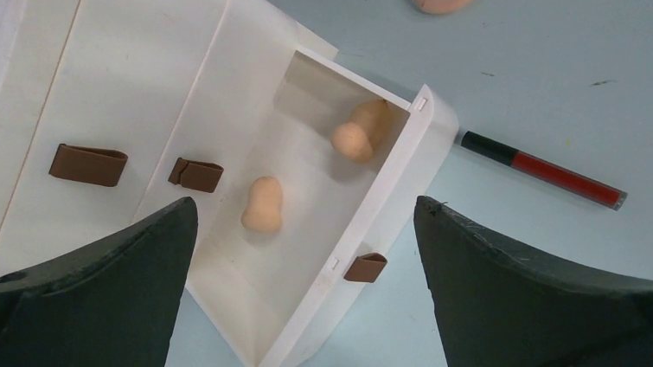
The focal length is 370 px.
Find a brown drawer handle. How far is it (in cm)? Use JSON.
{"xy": [92, 165], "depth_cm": 21.5}
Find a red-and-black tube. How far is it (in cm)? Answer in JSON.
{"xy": [575, 183], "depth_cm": 24.2}
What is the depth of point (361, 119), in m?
0.295
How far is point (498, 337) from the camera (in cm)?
8.3
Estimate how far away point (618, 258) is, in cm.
23.3
